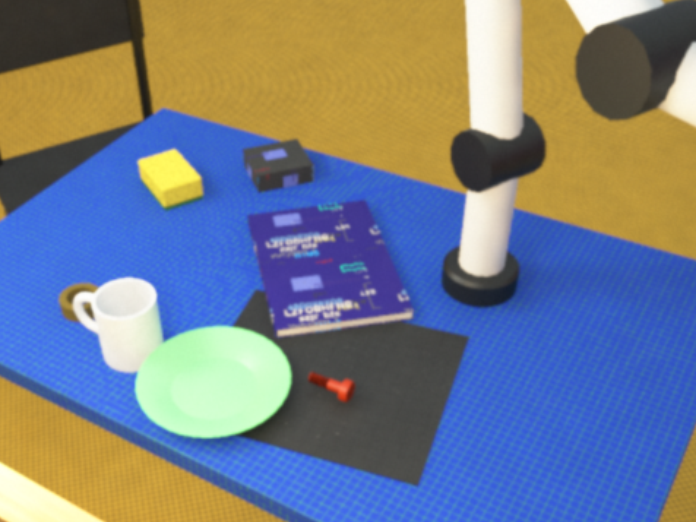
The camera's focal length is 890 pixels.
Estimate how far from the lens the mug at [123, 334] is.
~0.915 meters
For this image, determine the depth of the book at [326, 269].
~1.075 meters
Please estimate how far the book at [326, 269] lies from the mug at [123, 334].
~0.271 meters
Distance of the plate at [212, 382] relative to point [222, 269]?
~0.201 meters
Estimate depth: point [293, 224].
~1.149 meters
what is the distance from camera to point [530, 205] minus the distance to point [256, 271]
~1.629 meters
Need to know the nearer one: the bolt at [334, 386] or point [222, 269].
the bolt at [334, 386]
